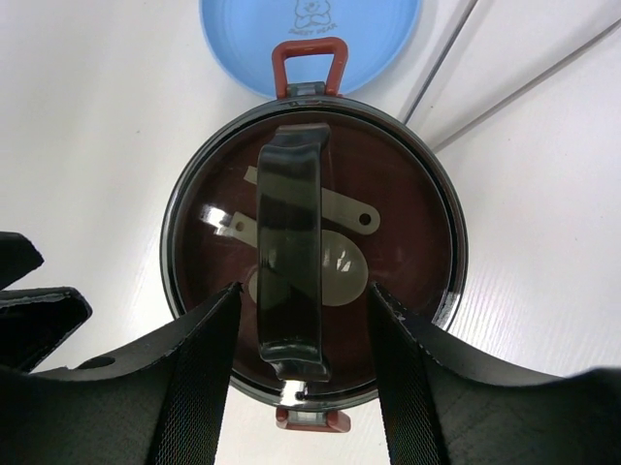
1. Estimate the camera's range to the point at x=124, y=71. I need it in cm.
38.3 centimetres
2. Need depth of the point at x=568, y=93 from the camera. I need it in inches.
12.9 inches
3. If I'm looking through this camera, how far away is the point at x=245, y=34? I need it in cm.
36.1 centimetres
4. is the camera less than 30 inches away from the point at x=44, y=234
Yes
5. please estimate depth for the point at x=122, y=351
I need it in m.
0.083 metres
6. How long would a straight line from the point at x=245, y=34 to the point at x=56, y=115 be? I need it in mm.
215 millimetres
